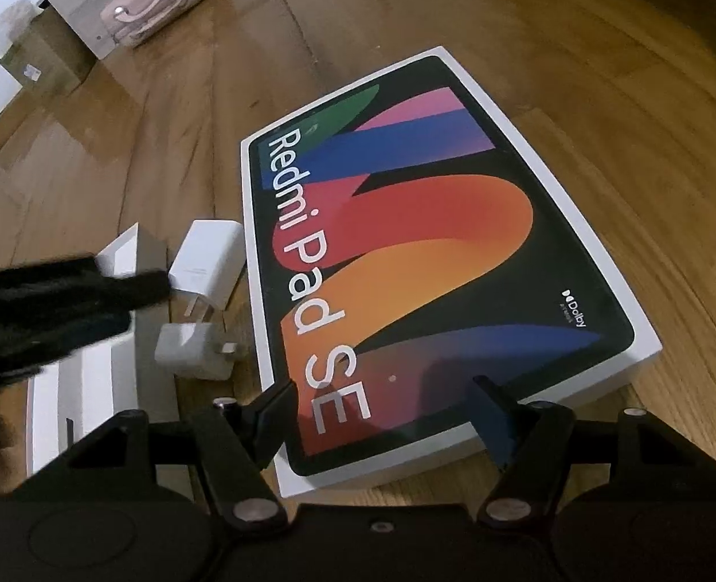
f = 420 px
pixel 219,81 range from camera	496 millimeters
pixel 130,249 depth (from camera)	325 millimeters
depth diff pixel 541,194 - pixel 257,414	82 millimeters
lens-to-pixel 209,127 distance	438 millimeters
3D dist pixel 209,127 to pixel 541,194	381 millimeters
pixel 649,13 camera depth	277 millimeters
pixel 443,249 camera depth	198 millimeters
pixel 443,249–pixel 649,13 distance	352 millimeters
